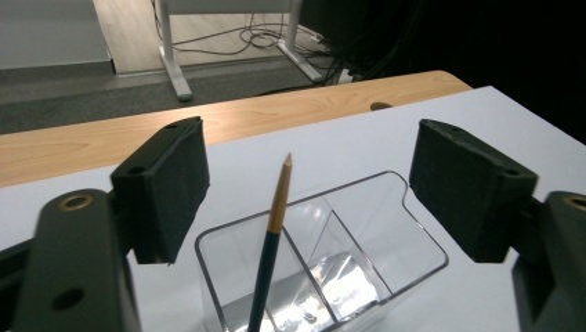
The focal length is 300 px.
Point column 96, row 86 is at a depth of 1.40 meters.
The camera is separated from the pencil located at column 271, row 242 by 0.15 meters.
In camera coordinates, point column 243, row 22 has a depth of 2.21 meters.
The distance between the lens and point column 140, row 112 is 1.33 meters.
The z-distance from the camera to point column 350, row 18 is 1.70 meters.
